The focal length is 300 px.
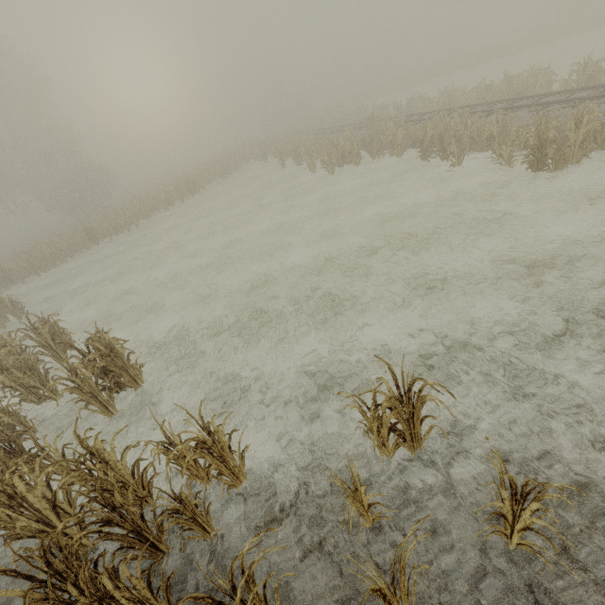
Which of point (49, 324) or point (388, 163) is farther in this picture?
point (388, 163)

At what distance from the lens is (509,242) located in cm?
774

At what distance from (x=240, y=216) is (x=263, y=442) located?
15236 millimetres

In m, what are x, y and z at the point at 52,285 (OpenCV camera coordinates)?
(-15.52, -1.03, 18.78)

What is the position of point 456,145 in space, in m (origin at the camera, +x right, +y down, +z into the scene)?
(6.08, -6.23, 11.97)

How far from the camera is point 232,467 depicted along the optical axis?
14.2ft

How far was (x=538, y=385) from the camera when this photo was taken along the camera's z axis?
14.8 feet

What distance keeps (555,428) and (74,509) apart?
22.3ft

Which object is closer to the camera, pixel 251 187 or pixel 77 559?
pixel 77 559

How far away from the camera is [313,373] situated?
6172 millimetres

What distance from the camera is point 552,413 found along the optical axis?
13.6 feet

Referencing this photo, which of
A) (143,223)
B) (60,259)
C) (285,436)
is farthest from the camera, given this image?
(143,223)

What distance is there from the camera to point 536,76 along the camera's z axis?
1562 centimetres

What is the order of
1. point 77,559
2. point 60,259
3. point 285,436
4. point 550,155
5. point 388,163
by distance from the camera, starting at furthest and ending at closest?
point 60,259 > point 388,163 > point 550,155 > point 285,436 > point 77,559

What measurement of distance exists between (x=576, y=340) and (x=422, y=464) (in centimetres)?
332

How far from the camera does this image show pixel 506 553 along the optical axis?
3168mm

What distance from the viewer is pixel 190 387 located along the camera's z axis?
705 centimetres

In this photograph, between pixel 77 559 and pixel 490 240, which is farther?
pixel 490 240

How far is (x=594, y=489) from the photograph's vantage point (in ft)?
11.1

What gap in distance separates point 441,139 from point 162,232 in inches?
714

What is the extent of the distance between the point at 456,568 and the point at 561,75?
1259 inches
